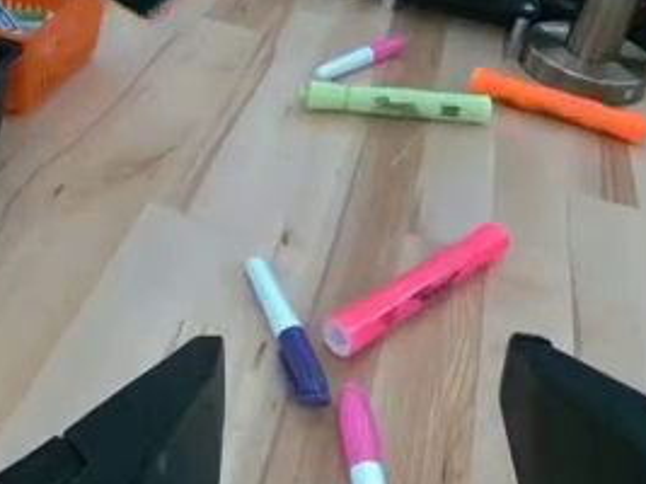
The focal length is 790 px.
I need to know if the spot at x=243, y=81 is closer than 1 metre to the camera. Yes.
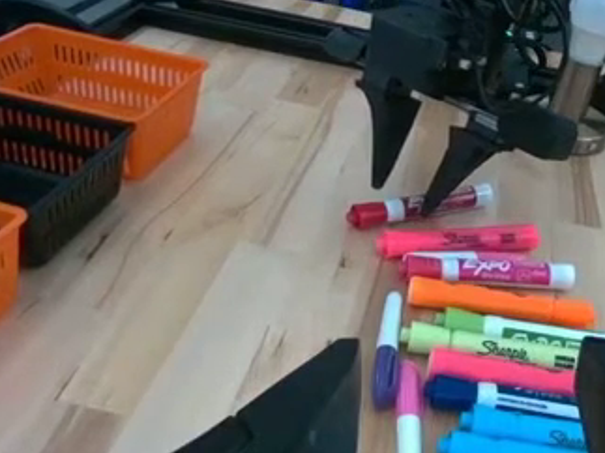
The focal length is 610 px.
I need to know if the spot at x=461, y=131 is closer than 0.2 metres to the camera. No.
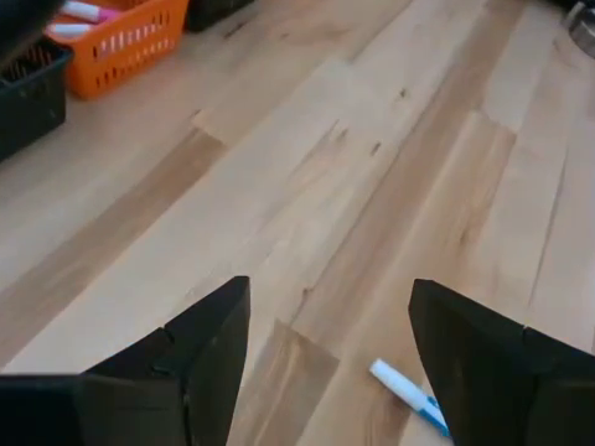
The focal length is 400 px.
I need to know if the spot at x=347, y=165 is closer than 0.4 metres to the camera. Yes.
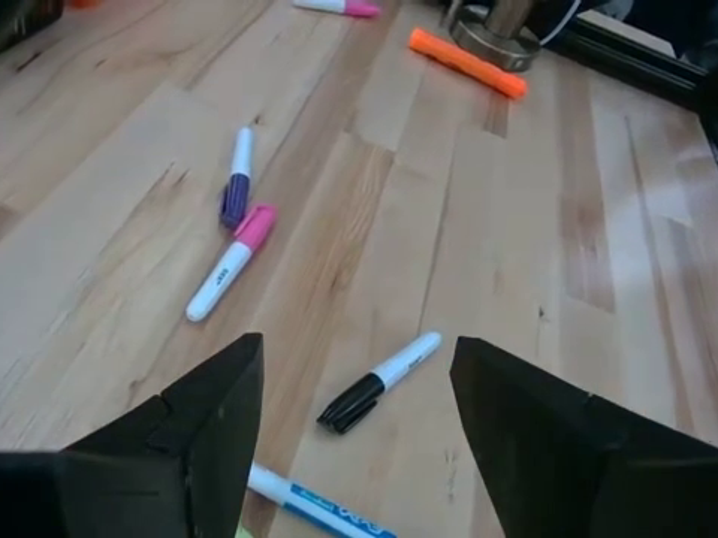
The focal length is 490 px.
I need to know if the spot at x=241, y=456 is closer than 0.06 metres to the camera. No.
